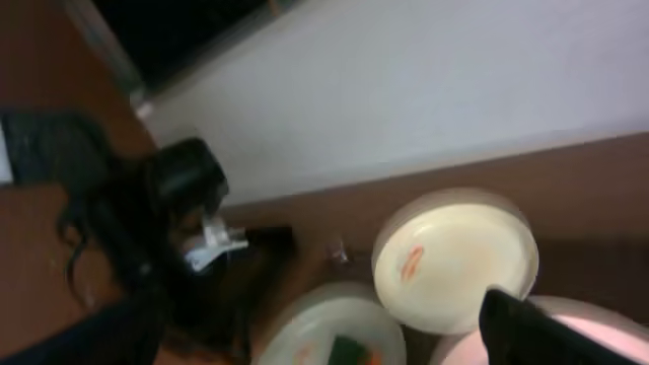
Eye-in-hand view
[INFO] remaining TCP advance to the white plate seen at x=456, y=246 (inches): 10.8
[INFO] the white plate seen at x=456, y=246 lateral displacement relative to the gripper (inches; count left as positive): -6.7
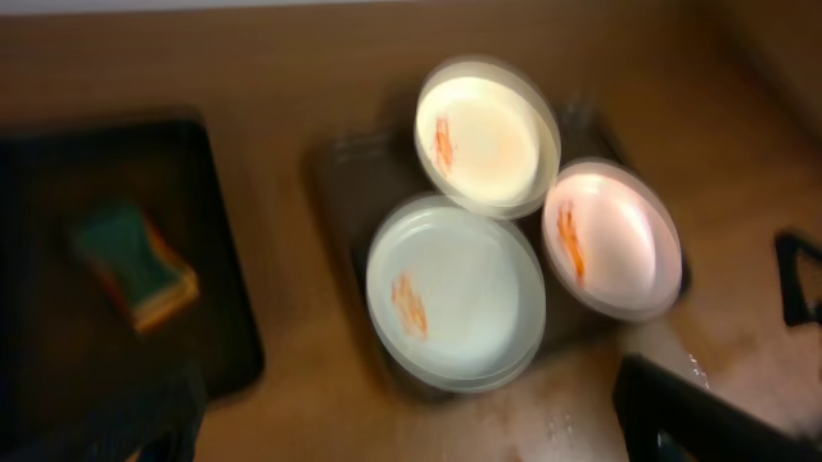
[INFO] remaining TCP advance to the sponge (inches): 8.8
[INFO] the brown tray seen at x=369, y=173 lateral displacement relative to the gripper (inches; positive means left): 1.9
